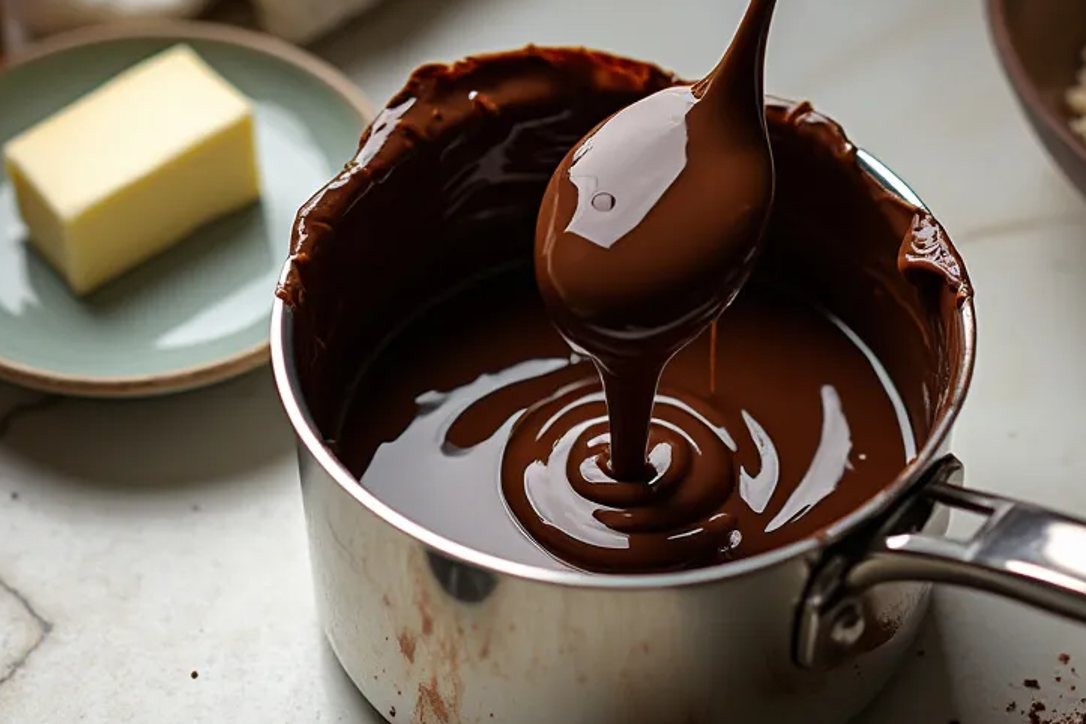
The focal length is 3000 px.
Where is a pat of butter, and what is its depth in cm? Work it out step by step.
Pixel: (134, 167)
Opposite edges: (32, 232), (245, 98)
Apparent span = √((245 − 32)² + (232 − 98)²) = 252 px
Real span ≈ 6.5 cm
Depth = focal length × real span / apparent span = 3000 × 6.5 / 252 = 77.4 cm
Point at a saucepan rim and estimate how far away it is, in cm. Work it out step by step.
Pixel: (646, 579)
Opposite edges: (332, 479), (954, 425)
Apparent span = √((954 − 332)² + (479 − 425)²) = 624 px
Real span ≈ 13.0 cm
Depth = focal length × real span / apparent span = 3000 × 13.0 / 624 = 62.5 cm
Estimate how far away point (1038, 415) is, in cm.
76.4
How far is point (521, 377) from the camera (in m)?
0.731
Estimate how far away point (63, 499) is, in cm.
73.9
